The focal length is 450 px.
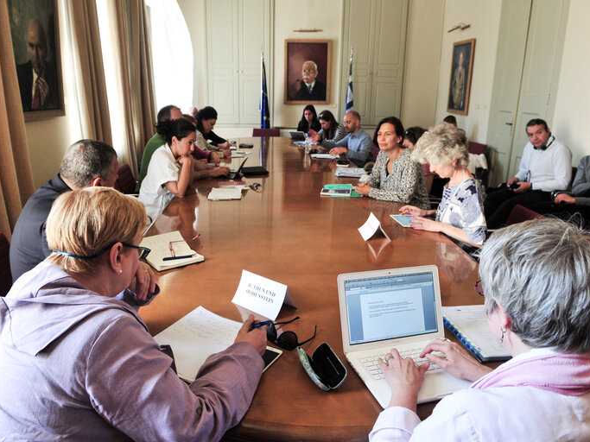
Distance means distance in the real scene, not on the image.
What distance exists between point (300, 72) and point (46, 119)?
226 inches

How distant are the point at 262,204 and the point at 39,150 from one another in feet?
7.19

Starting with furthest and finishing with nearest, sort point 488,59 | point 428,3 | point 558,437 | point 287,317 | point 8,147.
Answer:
1. point 428,3
2. point 488,59
3. point 8,147
4. point 287,317
5. point 558,437

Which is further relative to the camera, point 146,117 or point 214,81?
point 214,81

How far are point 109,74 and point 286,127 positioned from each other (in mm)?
4145

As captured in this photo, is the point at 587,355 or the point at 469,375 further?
the point at 469,375

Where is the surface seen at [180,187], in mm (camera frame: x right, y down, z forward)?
(-822, -238, 3208)

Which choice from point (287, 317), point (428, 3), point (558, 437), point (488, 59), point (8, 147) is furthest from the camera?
point (428, 3)

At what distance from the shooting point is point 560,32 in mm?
4952

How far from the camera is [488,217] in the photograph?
504 cm

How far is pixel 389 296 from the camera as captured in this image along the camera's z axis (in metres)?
1.29

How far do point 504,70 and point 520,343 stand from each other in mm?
6277

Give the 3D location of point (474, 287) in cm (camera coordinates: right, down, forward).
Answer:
(68, 25, 174)

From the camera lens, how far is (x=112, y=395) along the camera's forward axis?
0.83m

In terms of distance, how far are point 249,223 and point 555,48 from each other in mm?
4401

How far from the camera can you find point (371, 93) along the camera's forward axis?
8734 mm

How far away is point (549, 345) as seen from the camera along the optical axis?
0.81m

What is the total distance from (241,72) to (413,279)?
8115 mm

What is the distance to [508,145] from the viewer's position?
242 inches

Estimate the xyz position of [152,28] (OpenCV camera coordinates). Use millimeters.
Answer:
(-2544, -3429, 7992)

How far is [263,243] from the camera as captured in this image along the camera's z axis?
2233 millimetres

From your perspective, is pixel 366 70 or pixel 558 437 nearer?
pixel 558 437

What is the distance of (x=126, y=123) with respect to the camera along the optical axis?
5833mm
